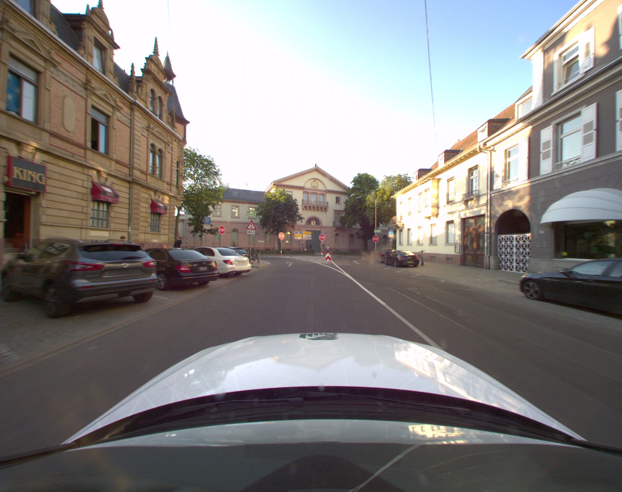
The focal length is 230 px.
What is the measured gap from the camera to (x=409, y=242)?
28.2 meters

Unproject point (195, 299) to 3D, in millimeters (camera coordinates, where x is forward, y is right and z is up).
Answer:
(6755, -3476, -1565)

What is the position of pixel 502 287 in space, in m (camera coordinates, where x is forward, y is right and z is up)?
(9.47, 7.63, -1.72)

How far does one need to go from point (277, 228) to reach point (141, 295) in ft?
109

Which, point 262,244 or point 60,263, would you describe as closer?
point 60,263

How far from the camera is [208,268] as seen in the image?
8300 mm

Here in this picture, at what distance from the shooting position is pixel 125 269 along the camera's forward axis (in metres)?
5.23

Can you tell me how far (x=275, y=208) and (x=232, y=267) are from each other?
29.2m

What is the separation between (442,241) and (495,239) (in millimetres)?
5922

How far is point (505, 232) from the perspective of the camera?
15.0 meters

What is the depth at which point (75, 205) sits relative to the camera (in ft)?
37.1

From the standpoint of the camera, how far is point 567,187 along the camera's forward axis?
1062 centimetres

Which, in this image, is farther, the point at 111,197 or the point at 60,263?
the point at 111,197

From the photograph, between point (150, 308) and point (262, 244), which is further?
point (262, 244)

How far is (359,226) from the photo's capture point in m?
53.2

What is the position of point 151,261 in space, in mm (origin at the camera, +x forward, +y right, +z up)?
(5722, -4035, -397)

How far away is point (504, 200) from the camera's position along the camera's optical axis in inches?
559

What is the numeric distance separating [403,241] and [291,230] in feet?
76.8

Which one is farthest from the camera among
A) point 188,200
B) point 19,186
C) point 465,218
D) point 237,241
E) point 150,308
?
point 237,241

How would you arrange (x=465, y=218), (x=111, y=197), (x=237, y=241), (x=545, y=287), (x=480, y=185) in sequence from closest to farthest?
(x=545, y=287), (x=111, y=197), (x=480, y=185), (x=465, y=218), (x=237, y=241)

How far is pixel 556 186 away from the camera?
1110cm

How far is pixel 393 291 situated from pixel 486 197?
12390 mm

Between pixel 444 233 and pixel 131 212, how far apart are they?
934 inches
